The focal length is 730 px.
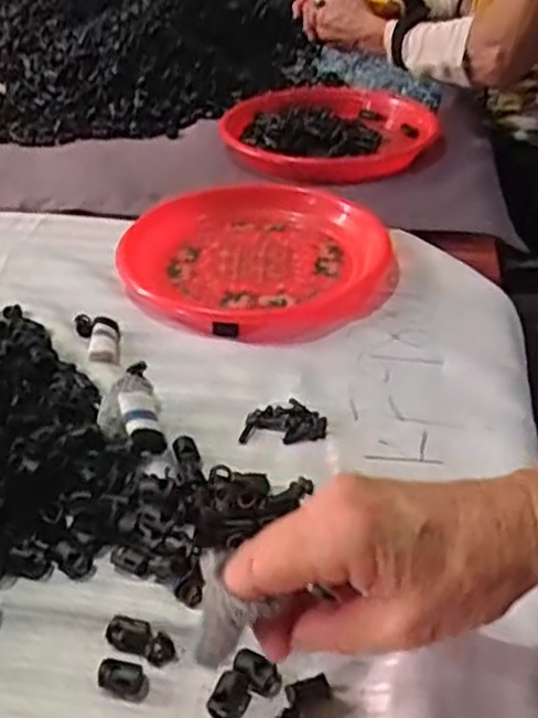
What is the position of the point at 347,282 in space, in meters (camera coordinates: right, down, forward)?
(0.064, -0.061, 0.588)

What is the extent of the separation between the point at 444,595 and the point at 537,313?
727 millimetres

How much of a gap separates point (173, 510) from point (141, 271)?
24.8 cm

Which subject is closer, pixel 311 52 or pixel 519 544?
pixel 519 544

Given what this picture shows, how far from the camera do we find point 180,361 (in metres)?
0.53

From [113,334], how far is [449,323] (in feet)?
0.81

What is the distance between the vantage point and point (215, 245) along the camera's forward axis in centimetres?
65.3

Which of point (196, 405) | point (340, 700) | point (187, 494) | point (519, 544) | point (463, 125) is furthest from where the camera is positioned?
point (463, 125)

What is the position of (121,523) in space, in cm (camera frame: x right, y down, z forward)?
(-7.9, 8.8, 39.8)

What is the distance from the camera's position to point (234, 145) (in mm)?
770

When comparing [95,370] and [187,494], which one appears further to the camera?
[95,370]

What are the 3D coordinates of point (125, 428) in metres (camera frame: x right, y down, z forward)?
(-0.087, 0.042, 0.446)

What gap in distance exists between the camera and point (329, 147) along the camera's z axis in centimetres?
76.6

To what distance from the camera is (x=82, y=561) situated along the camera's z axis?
1.260 feet

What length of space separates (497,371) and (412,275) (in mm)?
125

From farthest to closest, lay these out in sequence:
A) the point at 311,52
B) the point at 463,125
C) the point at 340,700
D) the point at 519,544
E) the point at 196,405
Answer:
1. the point at 311,52
2. the point at 463,125
3. the point at 196,405
4. the point at 340,700
5. the point at 519,544

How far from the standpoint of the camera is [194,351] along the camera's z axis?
1.761ft

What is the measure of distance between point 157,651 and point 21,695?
6.2 centimetres

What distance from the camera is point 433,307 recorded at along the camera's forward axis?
55.7 centimetres

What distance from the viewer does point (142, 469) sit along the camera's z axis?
433 mm

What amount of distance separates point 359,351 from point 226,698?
0.868 feet

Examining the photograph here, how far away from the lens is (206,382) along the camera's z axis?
509mm

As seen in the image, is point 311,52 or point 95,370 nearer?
point 95,370
